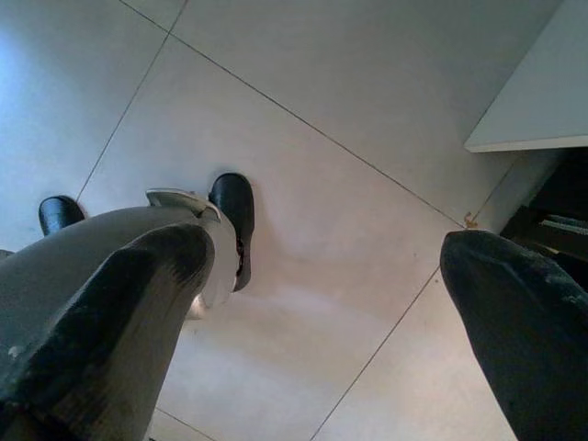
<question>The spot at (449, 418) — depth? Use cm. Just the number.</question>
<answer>68.6</answer>
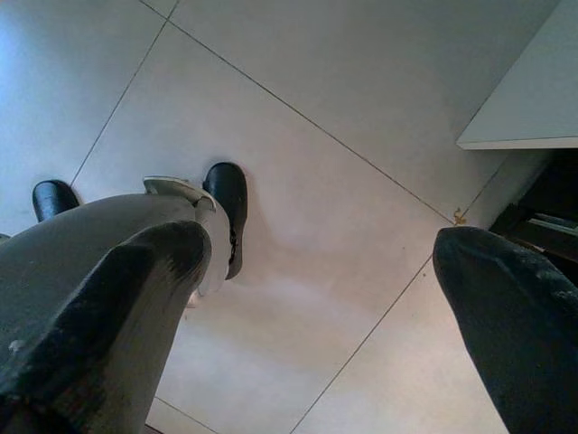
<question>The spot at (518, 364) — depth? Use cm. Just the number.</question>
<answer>6.9</answer>
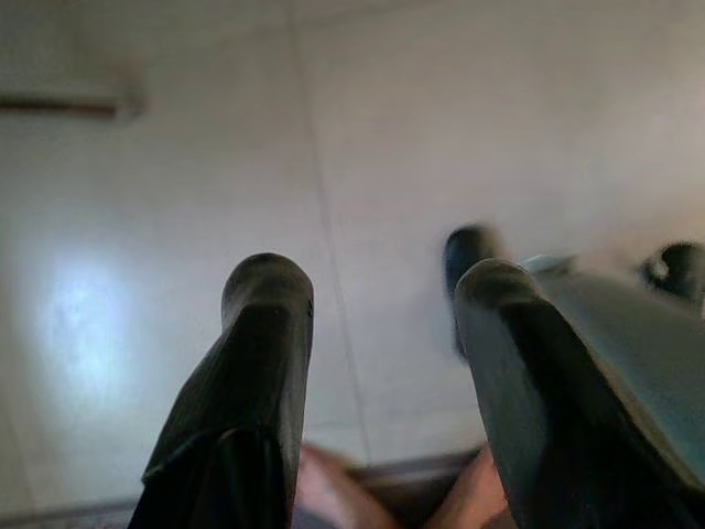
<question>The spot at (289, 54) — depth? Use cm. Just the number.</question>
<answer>64.9</answer>
